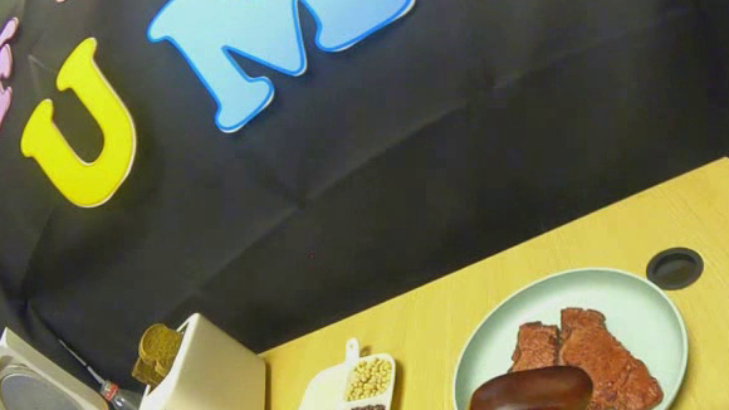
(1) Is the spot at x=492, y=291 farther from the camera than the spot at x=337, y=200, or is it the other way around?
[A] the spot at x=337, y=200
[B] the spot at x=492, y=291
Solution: [A] the spot at x=337, y=200
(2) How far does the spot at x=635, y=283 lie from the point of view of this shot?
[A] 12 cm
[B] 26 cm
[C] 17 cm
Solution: [B] 26 cm
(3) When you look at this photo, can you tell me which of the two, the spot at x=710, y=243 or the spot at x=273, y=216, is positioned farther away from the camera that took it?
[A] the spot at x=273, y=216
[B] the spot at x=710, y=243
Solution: [A] the spot at x=273, y=216
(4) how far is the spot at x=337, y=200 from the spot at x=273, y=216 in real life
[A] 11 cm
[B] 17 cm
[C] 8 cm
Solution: [A] 11 cm
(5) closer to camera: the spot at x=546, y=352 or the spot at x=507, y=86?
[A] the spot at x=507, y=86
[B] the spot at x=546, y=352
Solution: [B] the spot at x=546, y=352
